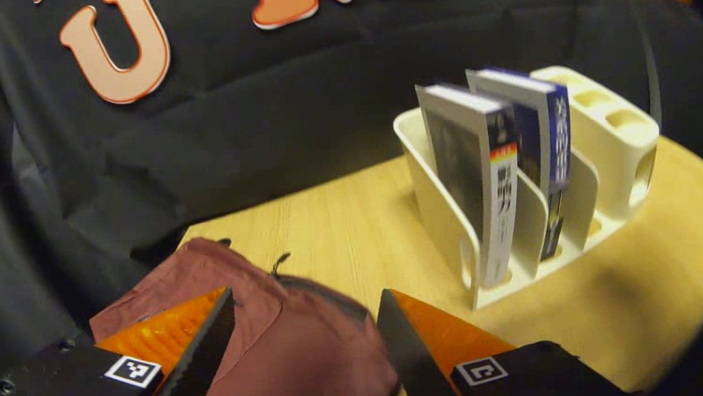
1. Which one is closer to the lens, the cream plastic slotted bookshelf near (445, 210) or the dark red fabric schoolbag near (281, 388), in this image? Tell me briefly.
the dark red fabric schoolbag
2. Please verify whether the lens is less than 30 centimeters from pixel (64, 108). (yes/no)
No
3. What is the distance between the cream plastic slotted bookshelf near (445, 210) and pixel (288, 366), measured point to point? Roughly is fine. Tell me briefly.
About 24 centimeters.
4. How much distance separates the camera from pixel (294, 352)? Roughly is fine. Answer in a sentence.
It's about 27 centimeters away.
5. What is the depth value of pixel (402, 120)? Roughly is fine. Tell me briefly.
41 centimeters or so.
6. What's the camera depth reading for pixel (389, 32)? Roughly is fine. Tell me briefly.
47 centimeters from the camera.
